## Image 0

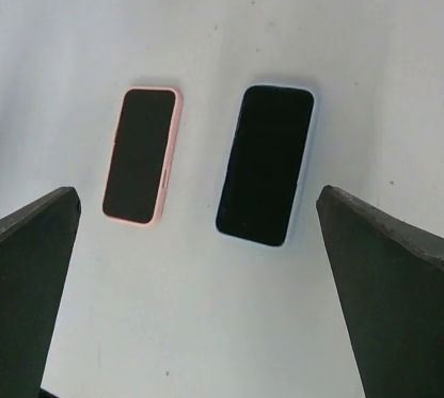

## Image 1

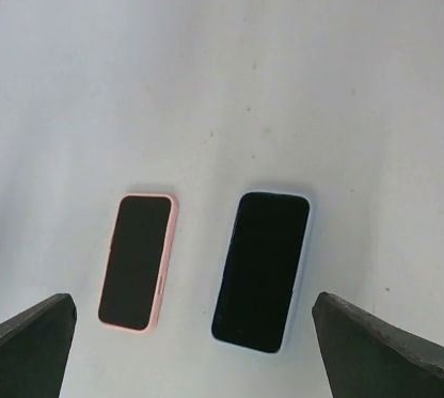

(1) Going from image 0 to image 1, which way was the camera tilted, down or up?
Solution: up
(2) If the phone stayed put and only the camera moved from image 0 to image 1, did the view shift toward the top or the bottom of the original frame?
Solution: the top
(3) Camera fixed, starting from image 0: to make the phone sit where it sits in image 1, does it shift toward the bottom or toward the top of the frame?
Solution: toward the bottom
